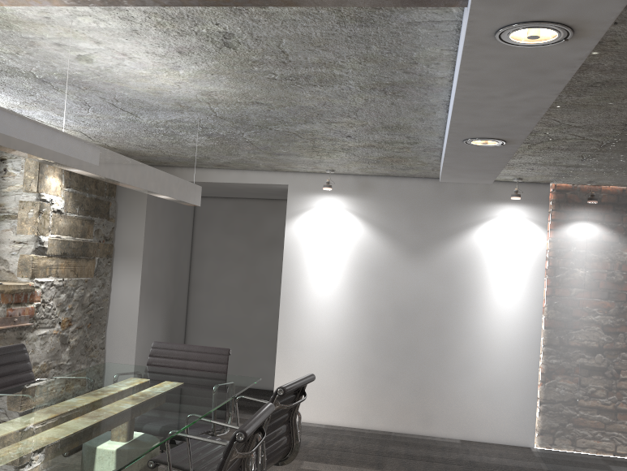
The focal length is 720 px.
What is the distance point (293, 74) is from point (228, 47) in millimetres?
410

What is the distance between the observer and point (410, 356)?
6.05 m

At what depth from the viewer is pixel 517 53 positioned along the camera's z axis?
2180 mm

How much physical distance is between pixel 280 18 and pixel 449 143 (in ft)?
5.11

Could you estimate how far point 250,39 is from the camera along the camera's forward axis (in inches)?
104

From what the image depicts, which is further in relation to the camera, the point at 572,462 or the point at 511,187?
the point at 511,187

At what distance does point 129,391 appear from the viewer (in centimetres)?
326

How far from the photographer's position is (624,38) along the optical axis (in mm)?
2403

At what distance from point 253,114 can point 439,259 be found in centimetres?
265

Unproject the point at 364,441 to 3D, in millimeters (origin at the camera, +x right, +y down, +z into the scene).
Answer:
(400, 1612, 5631)

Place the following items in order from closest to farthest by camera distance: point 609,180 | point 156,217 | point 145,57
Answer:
point 145,57 < point 609,180 < point 156,217

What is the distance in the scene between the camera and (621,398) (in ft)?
11.4

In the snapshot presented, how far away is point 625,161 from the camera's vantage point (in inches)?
146

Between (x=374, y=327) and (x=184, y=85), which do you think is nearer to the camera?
(x=184, y=85)

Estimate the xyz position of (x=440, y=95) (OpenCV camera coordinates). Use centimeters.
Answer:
(58, -63, 330)

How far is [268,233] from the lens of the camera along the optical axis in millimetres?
7680

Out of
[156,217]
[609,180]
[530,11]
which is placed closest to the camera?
[530,11]

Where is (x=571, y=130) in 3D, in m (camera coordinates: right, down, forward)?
(1.36, -0.56, 3.87)

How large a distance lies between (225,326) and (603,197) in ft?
15.0

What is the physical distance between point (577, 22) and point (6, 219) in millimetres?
4436

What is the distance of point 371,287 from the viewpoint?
6.13 m

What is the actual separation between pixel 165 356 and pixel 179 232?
11.2ft

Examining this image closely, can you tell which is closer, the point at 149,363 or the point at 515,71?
the point at 515,71
